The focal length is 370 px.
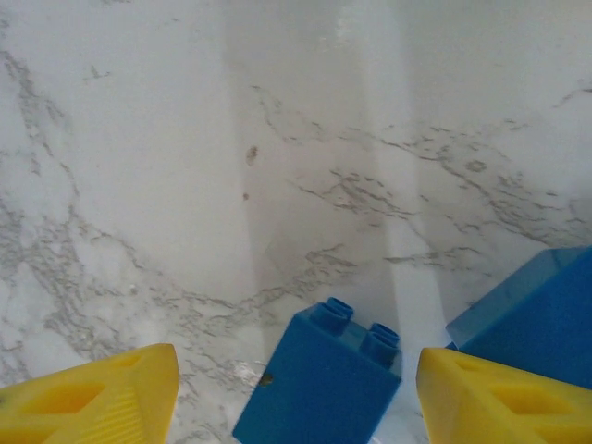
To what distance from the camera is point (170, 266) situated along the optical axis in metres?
0.14

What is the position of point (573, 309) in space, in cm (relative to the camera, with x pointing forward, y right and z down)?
(8.0, 6.2, 1.9)

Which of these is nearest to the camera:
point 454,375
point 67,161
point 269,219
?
point 454,375

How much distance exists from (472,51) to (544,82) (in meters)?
0.02

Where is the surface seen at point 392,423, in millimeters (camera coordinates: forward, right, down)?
(116, 31, 64)

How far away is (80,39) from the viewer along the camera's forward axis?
17.2cm

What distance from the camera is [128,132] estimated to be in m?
0.16

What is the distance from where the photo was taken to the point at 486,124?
11.7 centimetres

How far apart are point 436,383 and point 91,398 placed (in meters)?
0.07

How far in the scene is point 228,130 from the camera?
0.14 meters

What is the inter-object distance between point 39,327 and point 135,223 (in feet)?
0.22

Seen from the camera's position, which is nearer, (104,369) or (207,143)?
(104,369)

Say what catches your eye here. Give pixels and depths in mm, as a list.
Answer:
- blue lego [314,379]: 88 mm

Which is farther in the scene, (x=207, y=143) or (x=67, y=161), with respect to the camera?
(x=67, y=161)

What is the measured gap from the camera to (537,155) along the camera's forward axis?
4.40 inches

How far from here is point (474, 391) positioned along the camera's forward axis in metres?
0.07

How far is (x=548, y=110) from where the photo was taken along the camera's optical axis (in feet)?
0.37

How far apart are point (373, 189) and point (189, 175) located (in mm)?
74
